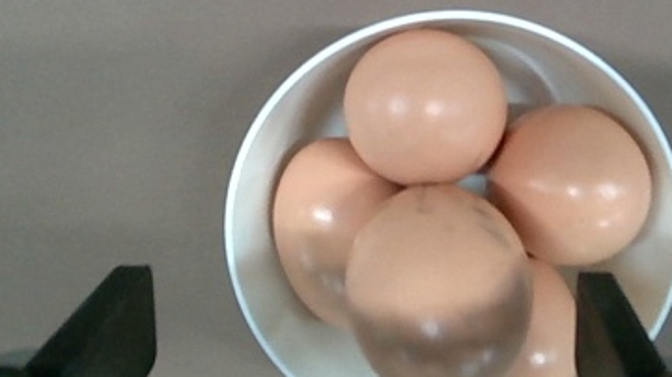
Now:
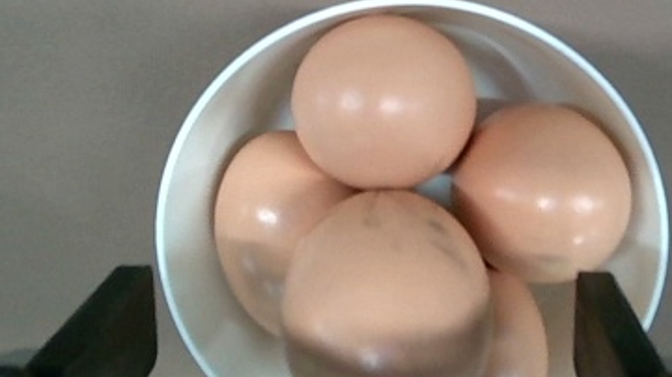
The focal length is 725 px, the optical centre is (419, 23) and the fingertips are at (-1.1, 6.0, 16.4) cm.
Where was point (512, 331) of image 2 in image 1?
[546, 309]
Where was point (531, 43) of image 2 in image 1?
[556, 51]
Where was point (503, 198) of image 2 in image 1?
[536, 188]
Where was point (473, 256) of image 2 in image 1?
[514, 238]
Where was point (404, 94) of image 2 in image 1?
[446, 98]
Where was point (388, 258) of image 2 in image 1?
[442, 239]
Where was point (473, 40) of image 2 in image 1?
[502, 51]
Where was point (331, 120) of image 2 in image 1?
[381, 123]
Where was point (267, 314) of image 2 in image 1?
[324, 303]
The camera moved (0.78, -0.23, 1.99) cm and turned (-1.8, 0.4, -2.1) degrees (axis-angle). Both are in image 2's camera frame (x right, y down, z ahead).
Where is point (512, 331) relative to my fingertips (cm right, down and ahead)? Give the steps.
Same point in image 1: (546, 309)
Lens distortion: small
Without the rotation = (546, 309) rotated by (1.8, -0.4, 2.1) degrees = (529, 287)
Parallax in y = 287 - 331 = -44 px
Pixels from centre = 287 - 23 = 264 px
Depth = (focal length * move down - pixels from centre * move ahead) / parallax = (725 * (-0.23) - 264 * 1.99) / (-44) = (-166.75 - 525.36) / (-44) = -692.11 / (-44) = 15.7 cm
Right of the camera = (x - centre x) * depth / focal length = (512 - 419) * 15.7 / 725 = 2.0 cm
Down from the camera = (y - centre y) * depth / focal length = (331 - 23) * 15.7 / 725 = 6.7 cm
Offset = (right, down, depth) - fingertips = (2.0, 6.7, 15.7) - (-1.1, 6.0, 16.4) = (3.1, 0.7, -0.7) cm
Would the fingertips close on that exact spot? maybe
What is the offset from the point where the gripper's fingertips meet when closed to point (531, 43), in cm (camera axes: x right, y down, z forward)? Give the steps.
Same point in image 1: (556, 51)
Lens distortion: small
Without the rotation = (556, 51) rotated by (1.8, -0.4, 2.1) degrees = (550, 33)
Parallax in x = 550 - 531 = 19 px
Pixels from centre = 550 - 419 = 131 px
Depth = (focal length * move right - pixels from centre * move ahead) / parallax = (725 * 0.78 - 131 * 1.99) / 19 = (565.5 - 260.69) / 19 = 304.81 / 19 = 16.0 cm
Right of the camera = (x - centre x) * depth / focal length = (531 - 419) * 16.0 / 725 = 2.5 cm
Down from the camera = (y - centre y) * depth / focal length = (43 - 23) * 16.0 / 725 = 0.4 cm
Offset = (right, down, depth) - fingertips = (2.5, 0.4, 16.0) - (-1.1, 6.0, 16.4) = (3.6, -5.6, -0.4) cm
Would the fingertips close on that exact spot? no
